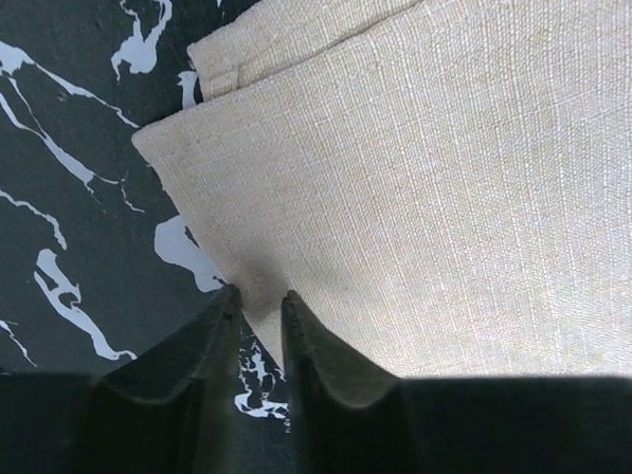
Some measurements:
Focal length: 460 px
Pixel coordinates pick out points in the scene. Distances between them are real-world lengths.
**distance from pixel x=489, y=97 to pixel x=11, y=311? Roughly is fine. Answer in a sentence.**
Going straight from pixel x=489, y=97 to pixel x=11, y=311 covers 17 cm.

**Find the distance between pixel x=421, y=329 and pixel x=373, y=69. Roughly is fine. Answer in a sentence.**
Pixel x=373, y=69 lies at a distance from pixel x=421, y=329 of about 9 cm.

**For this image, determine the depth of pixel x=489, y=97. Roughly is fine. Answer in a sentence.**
The distance between the lens and pixel x=489, y=97 is 12 cm.

